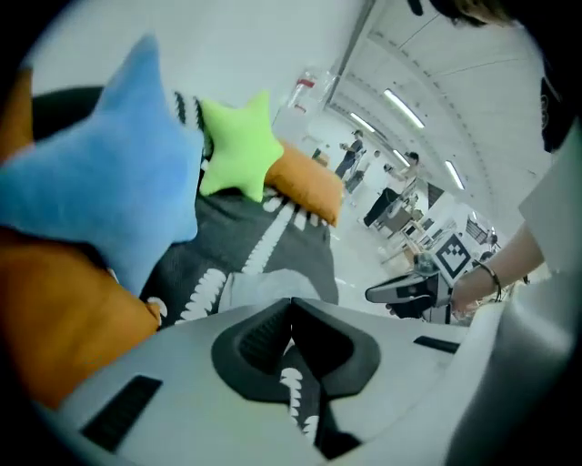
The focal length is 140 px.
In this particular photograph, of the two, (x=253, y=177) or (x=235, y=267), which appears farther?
(x=253, y=177)

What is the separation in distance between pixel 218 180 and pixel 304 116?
108.8 centimetres

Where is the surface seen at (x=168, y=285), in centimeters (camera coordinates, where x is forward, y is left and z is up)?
(19.4, 22.5, -10.5)

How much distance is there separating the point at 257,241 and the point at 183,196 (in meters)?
0.231

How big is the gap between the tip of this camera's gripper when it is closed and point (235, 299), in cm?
19.2

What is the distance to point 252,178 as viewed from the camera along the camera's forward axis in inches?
17.48

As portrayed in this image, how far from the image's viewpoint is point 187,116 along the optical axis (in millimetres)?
236

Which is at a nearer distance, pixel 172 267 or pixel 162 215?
pixel 162 215

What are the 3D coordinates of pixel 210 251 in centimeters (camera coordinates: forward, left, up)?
(30.0, 19.1, -5.5)

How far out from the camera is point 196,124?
10.74 inches

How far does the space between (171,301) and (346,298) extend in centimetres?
109.8

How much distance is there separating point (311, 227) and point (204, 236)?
0.419 metres

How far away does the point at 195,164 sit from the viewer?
19.1 centimetres

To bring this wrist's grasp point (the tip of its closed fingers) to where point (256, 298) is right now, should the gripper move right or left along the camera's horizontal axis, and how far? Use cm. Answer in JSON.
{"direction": "left", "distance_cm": 7.7}

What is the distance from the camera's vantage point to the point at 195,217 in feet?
0.948

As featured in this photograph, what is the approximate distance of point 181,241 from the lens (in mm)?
263

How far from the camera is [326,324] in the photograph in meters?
0.069

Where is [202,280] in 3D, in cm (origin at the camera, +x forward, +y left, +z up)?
(23.1, 17.1, -10.2)

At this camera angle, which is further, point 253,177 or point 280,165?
point 280,165

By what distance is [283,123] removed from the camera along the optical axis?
41.39 inches

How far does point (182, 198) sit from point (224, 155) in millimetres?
243

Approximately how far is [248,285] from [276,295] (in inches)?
2.60

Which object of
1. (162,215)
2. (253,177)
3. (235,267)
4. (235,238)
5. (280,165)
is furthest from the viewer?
(280,165)

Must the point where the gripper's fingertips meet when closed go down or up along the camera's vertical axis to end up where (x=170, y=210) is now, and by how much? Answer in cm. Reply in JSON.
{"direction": "up", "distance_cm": 7.9}

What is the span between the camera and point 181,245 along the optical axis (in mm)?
267

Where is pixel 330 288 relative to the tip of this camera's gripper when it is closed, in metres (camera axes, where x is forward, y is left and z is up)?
(0.286, -0.116, -0.131)

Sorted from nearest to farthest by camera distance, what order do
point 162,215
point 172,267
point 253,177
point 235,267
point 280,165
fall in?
point 162,215, point 172,267, point 235,267, point 253,177, point 280,165
